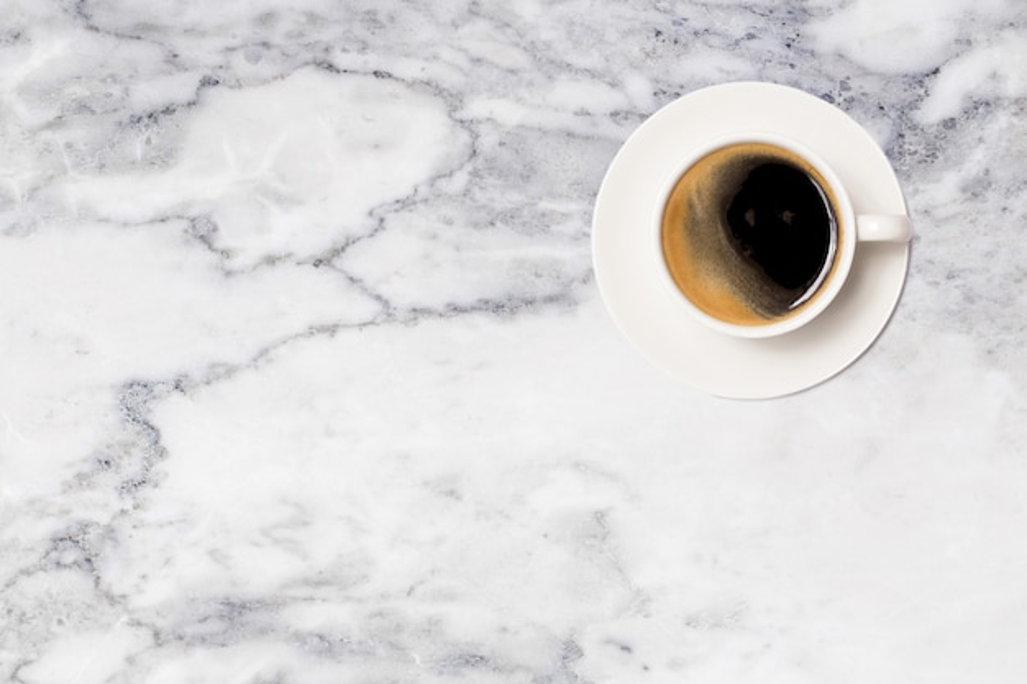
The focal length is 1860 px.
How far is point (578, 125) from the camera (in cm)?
92.3
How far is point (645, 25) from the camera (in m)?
0.92
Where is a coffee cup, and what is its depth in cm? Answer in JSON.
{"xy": [758, 233], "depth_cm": 87.0}
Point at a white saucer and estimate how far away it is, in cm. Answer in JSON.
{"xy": [681, 328], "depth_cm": 89.6}
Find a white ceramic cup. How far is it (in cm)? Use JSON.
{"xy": [834, 263], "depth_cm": 85.8}
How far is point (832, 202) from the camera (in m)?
0.86
